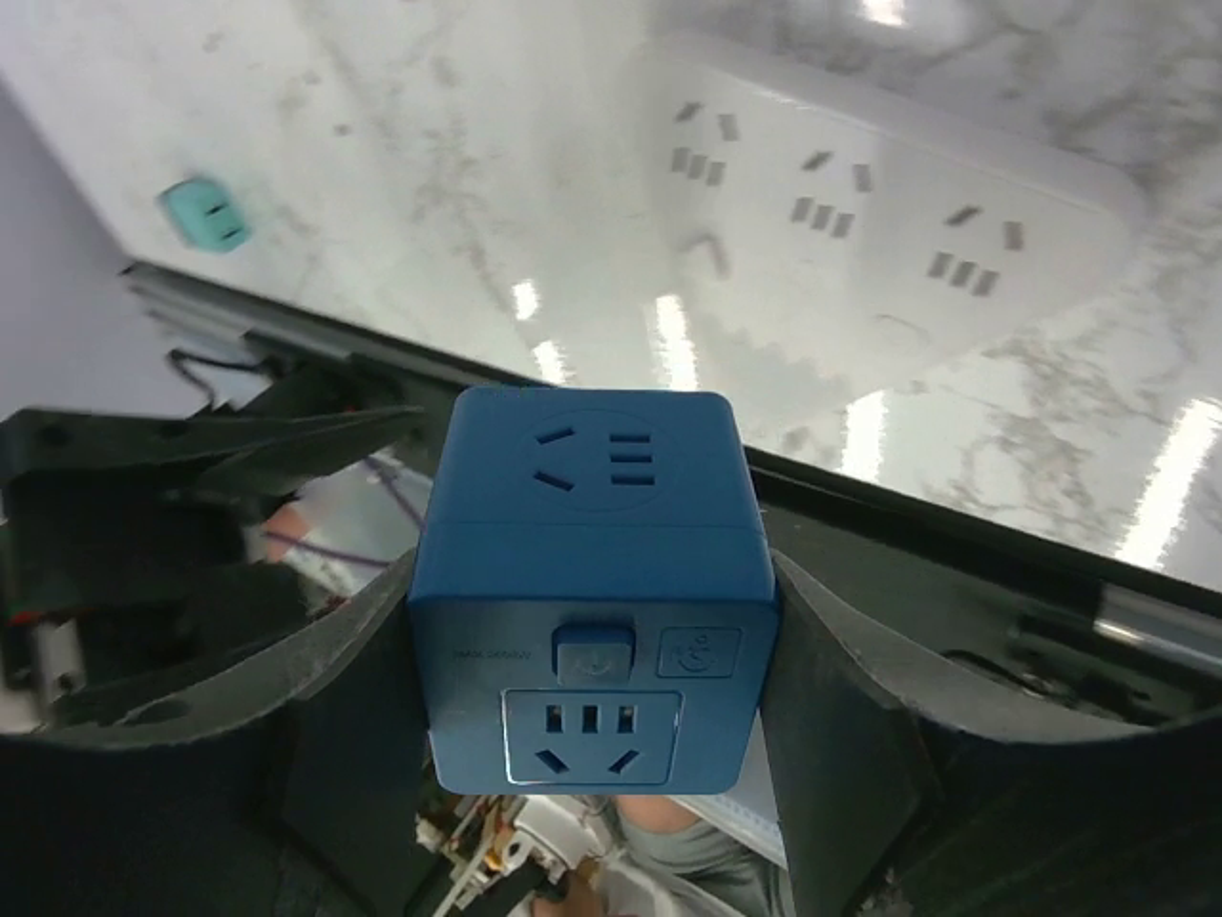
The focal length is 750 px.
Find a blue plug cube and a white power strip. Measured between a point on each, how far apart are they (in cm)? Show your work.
Blue plug cube: pixel (592, 600), depth ≈ 11.5 cm
White power strip: pixel (867, 234), depth ≈ 21.0 cm
Gap across the image ≈ 11.4 cm
Depth gap = 21.0 - 11.5 = 9.5 cm
Total distance = √(gap across the image² + depth gap²) = √(11.4² + 9.5²) = 14.8 cm
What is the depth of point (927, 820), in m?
0.066
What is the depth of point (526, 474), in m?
0.134
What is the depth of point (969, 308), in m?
0.206
